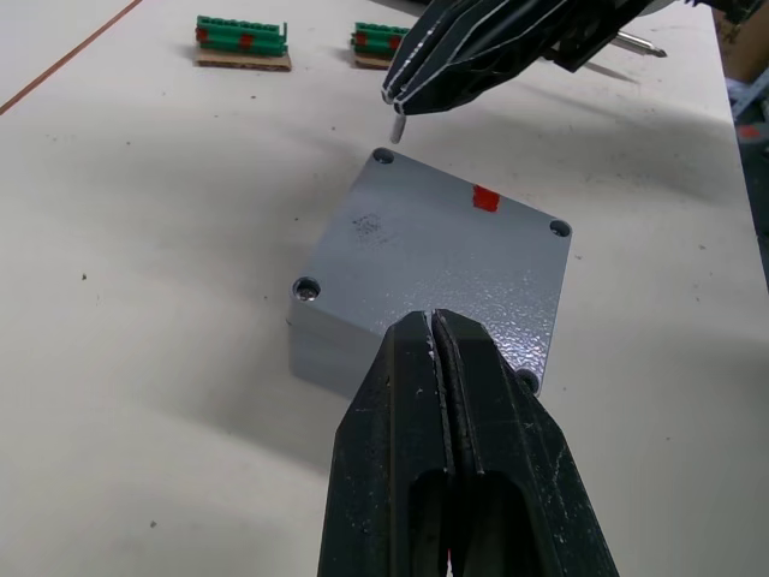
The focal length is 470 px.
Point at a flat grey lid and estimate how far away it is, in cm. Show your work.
Pixel: (451, 259)
Edges: (329, 224), (558, 301)
Apparent span = sqrt((558 - 329)^2 + (301 - 224)^2) = 242 px
True span ≈ 7.5 cm
Distance from the camera = focal length * true span / apparent span = 470 * 7.5 / 242 = 14.6 cm
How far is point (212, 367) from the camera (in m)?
0.169
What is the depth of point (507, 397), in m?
0.067
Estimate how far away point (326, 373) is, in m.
0.159
